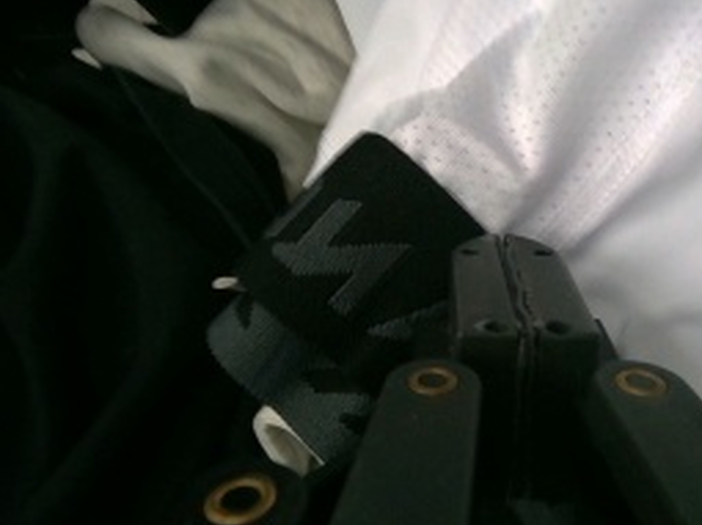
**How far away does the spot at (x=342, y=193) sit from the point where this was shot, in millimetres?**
118 millimetres

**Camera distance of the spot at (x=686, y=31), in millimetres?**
105 millimetres

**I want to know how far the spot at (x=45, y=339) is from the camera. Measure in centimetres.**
22.2 centimetres

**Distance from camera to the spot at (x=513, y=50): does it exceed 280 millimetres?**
nope

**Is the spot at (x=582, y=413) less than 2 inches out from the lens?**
nope

